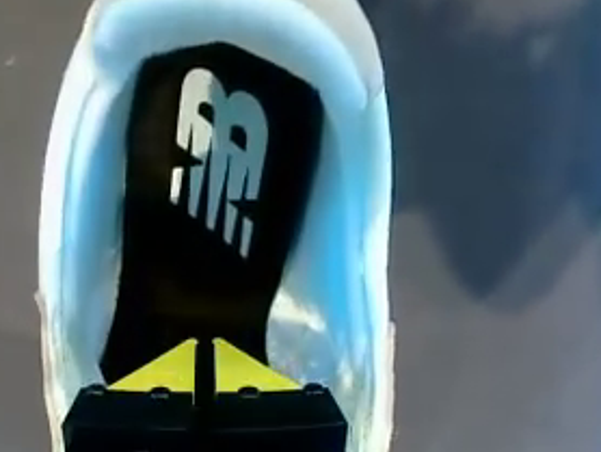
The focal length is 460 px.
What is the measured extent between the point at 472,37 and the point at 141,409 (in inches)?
7.33

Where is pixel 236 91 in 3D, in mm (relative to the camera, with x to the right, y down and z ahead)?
(-18, -39, 127)

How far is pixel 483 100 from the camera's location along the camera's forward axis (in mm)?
189

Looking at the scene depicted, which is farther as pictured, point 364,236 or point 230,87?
point 230,87

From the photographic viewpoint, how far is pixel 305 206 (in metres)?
0.139

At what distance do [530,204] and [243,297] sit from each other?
0.154 m

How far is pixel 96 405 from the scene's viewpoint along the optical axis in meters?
0.077

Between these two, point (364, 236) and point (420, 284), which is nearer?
point (364, 236)

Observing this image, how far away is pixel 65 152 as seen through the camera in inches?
3.62

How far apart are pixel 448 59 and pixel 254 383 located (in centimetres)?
15.4

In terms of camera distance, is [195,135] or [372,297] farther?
[195,135]

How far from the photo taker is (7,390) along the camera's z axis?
0.210 metres

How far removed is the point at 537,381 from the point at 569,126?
16.2 centimetres

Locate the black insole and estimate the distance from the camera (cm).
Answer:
[210, 187], 13.9 cm

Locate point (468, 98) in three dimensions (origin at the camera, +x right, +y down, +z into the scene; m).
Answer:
(0.076, -0.054, 0.188)

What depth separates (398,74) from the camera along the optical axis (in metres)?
0.179

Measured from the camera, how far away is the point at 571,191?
0.702 feet

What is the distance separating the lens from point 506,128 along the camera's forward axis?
0.196 meters
